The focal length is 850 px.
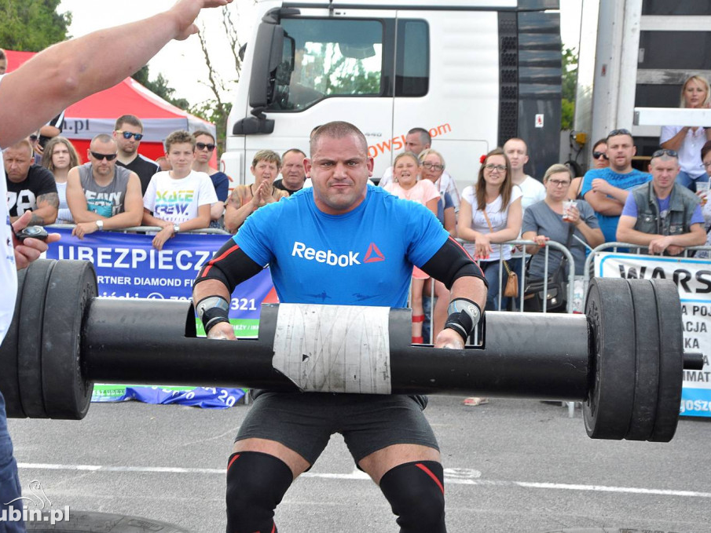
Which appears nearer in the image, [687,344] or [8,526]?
[8,526]

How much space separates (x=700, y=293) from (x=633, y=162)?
2.46 meters

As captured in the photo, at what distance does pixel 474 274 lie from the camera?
333 cm

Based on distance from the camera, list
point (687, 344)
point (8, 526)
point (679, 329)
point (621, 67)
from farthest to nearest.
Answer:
point (621, 67)
point (687, 344)
point (679, 329)
point (8, 526)

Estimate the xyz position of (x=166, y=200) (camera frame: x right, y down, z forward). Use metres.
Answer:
(-1.63, -0.57, 7.29)

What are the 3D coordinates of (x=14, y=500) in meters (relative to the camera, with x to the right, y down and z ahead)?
(-0.89, 0.61, 2.21)

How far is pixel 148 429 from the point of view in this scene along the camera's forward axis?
19.4ft

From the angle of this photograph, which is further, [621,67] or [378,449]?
[621,67]

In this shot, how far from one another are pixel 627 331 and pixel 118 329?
182 cm

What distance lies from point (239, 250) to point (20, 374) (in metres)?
0.96

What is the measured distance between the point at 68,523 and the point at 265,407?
51.0 inches

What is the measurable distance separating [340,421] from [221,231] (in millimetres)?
4000

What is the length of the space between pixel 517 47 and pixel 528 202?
6.18 ft

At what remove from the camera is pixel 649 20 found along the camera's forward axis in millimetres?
8177

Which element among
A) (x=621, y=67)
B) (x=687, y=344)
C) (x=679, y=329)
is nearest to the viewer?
(x=679, y=329)

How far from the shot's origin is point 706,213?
713 centimetres

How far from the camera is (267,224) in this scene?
344 centimetres

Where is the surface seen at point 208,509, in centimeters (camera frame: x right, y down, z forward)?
(-76, 127, 441)

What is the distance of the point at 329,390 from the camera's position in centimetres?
299

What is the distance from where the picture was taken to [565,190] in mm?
7379

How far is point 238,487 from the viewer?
9.82ft

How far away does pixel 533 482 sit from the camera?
496 cm

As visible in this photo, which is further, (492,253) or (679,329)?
(492,253)
